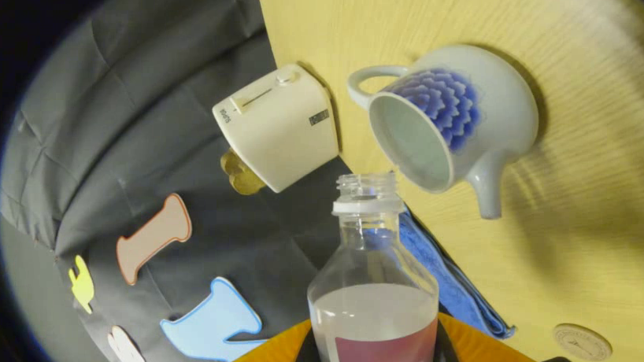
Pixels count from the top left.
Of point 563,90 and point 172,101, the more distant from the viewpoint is point 172,101.
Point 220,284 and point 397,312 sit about 528 mm from each other.
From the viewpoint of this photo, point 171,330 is 460 mm away.
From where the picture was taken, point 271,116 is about 331 mm away.
